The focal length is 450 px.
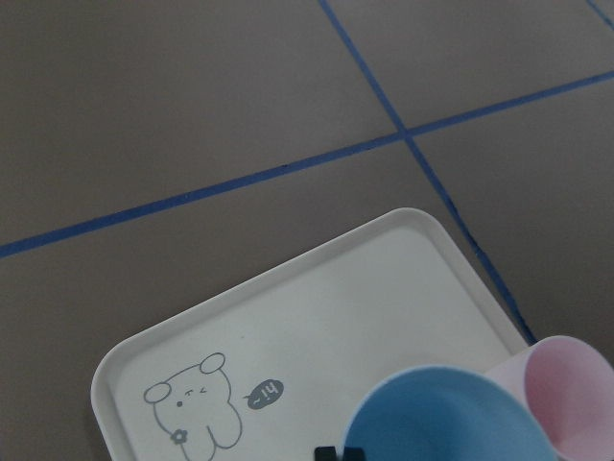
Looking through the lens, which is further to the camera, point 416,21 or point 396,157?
point 416,21

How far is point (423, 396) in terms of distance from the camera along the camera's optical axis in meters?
0.240

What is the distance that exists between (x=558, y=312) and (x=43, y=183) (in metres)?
0.467

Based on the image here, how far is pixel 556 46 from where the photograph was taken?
1.953 ft

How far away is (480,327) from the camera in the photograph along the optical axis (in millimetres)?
385

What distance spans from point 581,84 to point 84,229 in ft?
1.970

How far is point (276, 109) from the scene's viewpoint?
456mm

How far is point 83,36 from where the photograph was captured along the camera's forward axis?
17.83 inches

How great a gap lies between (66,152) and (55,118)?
40mm

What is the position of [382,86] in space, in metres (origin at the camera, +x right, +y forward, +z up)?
(0.084, 0.499, 0.163)

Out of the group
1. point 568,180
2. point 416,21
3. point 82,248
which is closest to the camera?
point 82,248

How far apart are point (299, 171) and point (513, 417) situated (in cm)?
27.7

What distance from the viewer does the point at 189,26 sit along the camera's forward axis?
487 mm

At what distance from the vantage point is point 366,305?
37.5 cm

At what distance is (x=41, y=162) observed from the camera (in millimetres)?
381

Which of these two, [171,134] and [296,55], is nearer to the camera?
[171,134]

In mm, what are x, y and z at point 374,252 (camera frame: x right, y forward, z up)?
(60, 400, -17)

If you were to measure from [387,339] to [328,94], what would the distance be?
26.5cm

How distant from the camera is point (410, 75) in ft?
1.696

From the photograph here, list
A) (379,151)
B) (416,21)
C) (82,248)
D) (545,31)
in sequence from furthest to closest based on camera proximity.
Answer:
(545,31) > (416,21) > (379,151) > (82,248)

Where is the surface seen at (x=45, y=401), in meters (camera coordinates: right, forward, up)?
(-0.177, 0.300, -0.114)

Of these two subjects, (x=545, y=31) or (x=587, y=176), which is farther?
(x=545, y=31)

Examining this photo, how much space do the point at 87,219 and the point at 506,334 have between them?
36.5 centimetres
